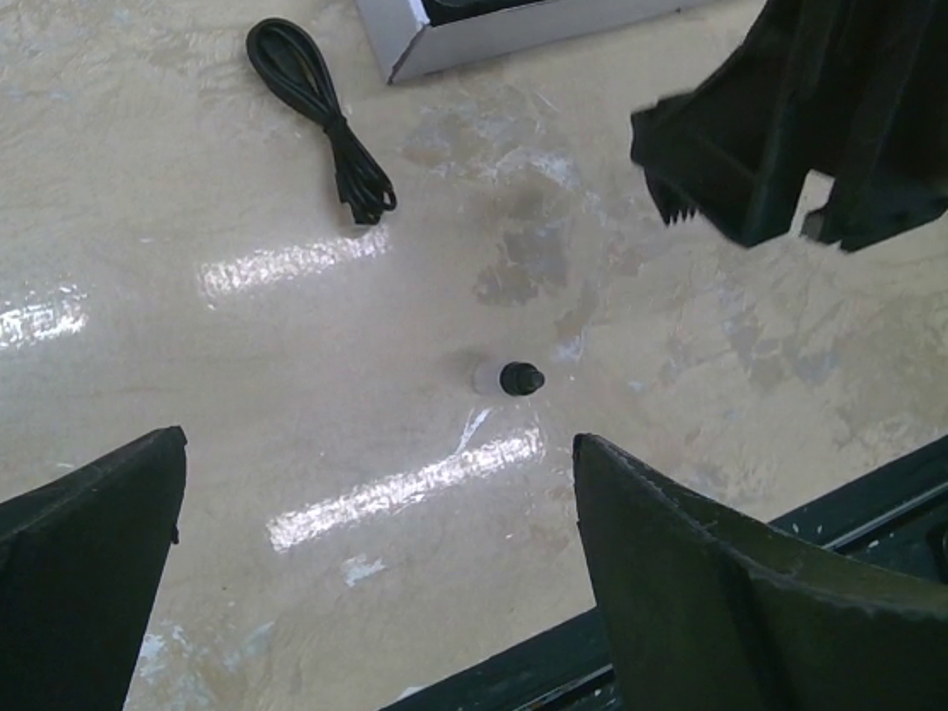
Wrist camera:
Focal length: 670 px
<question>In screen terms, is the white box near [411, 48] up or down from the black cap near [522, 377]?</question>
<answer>up</answer>
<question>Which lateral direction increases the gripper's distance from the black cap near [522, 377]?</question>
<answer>left</answer>
